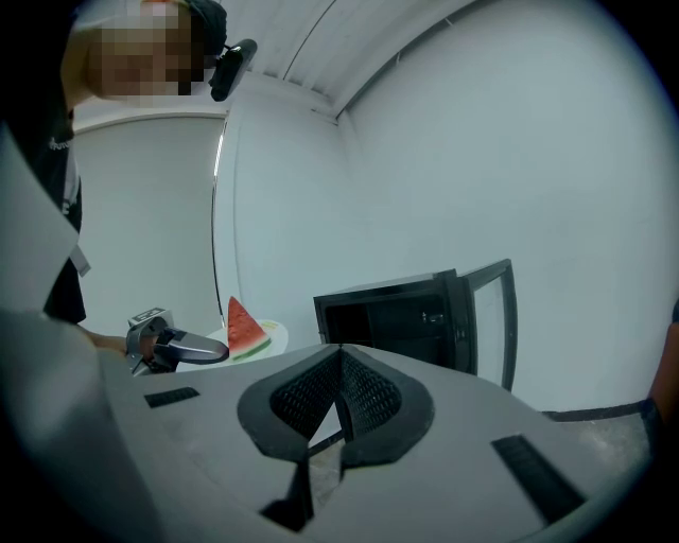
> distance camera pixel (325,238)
40.1 in
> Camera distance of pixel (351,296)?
17.4 in
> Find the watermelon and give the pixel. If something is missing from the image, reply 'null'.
(244,327)
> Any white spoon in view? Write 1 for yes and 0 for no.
0
